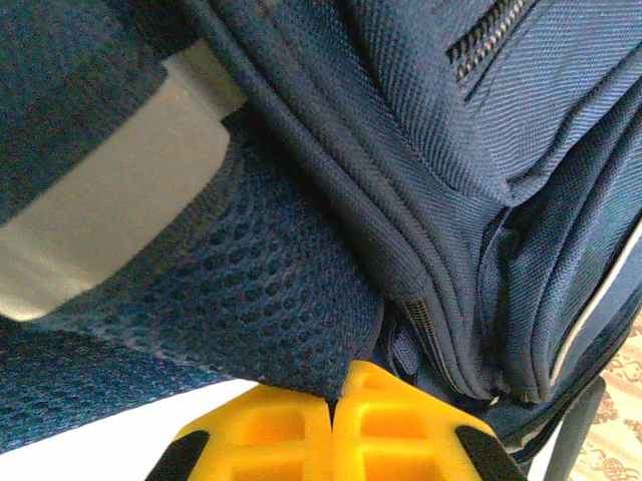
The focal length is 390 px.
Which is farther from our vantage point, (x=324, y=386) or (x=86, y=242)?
(x=324, y=386)

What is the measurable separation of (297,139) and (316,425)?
4.6cm

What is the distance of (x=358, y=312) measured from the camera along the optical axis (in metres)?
0.083

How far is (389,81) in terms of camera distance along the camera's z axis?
6.4 centimetres

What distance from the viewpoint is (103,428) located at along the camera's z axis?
0.119 metres

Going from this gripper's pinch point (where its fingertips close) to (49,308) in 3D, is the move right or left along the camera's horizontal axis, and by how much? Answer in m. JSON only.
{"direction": "left", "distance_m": 0.036}

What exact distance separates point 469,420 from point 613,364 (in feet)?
2.176

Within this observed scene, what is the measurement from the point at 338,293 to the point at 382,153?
27 millimetres

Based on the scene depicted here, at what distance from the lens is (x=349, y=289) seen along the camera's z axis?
0.080 m

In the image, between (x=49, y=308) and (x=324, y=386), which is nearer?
(x=49, y=308)

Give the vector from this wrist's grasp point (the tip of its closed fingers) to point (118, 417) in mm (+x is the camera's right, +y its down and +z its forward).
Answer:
(-67, 21, 29)

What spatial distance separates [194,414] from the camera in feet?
0.460

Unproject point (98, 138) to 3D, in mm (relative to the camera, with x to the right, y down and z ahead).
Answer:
(-27, -12, 46)

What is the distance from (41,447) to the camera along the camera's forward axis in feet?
0.355

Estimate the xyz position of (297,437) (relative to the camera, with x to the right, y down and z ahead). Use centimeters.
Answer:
(-0.5, 3.5, 7.0)

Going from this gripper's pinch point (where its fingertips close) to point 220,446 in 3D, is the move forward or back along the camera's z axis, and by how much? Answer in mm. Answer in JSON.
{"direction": "back", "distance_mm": 35}

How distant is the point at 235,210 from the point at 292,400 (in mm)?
39

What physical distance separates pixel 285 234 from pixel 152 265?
0.82 inches

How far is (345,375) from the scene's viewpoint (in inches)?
2.98

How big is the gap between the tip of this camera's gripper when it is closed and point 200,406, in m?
0.071

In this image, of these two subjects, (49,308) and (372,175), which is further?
(372,175)

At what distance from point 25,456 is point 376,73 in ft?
0.434

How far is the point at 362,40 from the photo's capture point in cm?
6.0

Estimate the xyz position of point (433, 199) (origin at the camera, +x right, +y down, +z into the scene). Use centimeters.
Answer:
(2.3, -0.9, 8.3)

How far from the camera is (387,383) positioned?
0.257 ft
